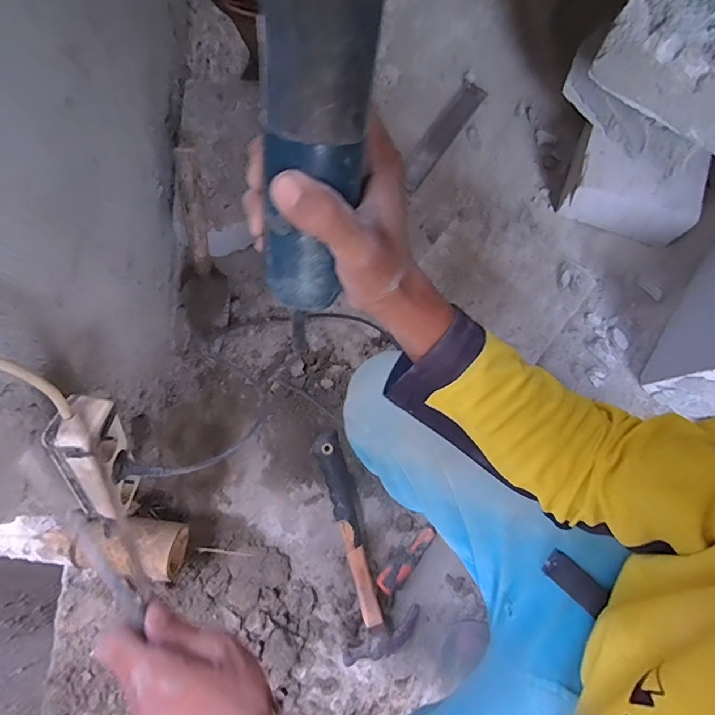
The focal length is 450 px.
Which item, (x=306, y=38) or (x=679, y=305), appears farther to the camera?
(x=679, y=305)

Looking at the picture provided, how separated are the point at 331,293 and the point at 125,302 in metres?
0.495

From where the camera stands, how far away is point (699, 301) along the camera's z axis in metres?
0.725

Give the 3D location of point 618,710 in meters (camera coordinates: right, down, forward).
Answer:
(0.139, 0.188, 0.240)

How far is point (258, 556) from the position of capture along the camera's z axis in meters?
0.701

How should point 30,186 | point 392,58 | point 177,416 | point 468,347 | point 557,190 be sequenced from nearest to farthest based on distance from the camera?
point 468,347 < point 30,186 < point 177,416 < point 557,190 < point 392,58

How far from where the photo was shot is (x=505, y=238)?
2.347ft

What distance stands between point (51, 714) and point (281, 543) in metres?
0.392

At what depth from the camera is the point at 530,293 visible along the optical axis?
69.8 cm

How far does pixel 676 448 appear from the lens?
28.2 cm

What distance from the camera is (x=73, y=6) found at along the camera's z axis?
559 millimetres

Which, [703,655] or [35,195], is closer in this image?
[703,655]

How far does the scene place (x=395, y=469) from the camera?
1.339 ft

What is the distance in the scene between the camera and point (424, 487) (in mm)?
407

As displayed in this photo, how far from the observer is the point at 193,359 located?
0.774 metres

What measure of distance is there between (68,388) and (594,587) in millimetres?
584

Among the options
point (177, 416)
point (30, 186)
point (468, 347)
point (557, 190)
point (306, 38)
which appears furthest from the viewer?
point (557, 190)

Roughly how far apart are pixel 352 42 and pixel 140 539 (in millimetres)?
631

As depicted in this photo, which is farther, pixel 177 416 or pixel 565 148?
pixel 565 148

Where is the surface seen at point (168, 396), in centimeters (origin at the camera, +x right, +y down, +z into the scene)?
(-31.7, 6.6, 75.5)

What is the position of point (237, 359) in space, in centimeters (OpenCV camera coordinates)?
(-20.8, 0.3, 77.8)

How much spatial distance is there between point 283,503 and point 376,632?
236 millimetres

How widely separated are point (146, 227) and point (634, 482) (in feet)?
2.407
